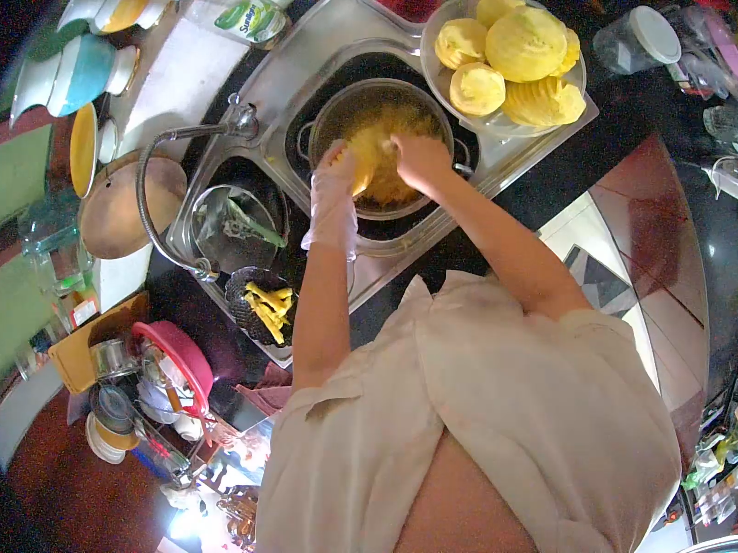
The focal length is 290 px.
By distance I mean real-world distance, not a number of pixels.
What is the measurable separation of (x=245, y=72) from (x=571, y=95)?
537 mm

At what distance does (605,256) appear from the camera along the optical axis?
3.430 feet

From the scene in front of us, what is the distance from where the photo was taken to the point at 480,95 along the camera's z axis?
0.25 metres

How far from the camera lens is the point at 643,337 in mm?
1102

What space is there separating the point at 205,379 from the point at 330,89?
90.8 cm

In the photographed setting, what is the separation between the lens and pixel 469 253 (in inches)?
18.07

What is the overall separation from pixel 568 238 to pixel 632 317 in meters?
0.74

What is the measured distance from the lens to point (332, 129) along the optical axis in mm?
464

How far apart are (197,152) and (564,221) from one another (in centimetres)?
142.0

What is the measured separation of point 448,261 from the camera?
0.47 metres

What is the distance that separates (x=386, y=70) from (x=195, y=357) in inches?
36.95

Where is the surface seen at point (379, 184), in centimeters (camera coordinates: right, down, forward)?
(2.1, -19.4, 57.8)

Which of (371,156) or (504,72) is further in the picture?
(371,156)

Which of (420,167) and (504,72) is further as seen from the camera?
(420,167)

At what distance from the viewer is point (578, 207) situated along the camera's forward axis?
1.05 metres

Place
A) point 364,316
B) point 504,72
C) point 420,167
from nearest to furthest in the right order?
point 504,72, point 420,167, point 364,316

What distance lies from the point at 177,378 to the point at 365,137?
0.78 meters

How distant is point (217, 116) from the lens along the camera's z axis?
450mm

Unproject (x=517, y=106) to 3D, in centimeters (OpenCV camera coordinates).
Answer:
(18.3, -22.1, 27.8)

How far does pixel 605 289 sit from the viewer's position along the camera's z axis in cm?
113.7

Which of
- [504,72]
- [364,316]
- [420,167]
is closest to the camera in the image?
[504,72]

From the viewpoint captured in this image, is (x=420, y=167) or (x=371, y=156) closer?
(x=420, y=167)

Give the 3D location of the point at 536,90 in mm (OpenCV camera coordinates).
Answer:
(183, -215, 228)
